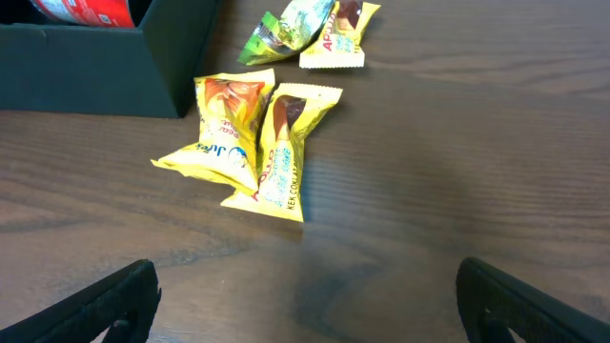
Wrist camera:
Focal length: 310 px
**Reading the image from its right edge, does the can at (105, 13) come later than the green packet at (280, 36)?**
yes

**If the arm picks up the can at (105, 13) and sets it down on the green packet at (280, 36), is its sideways motion in the image rightward?**
yes

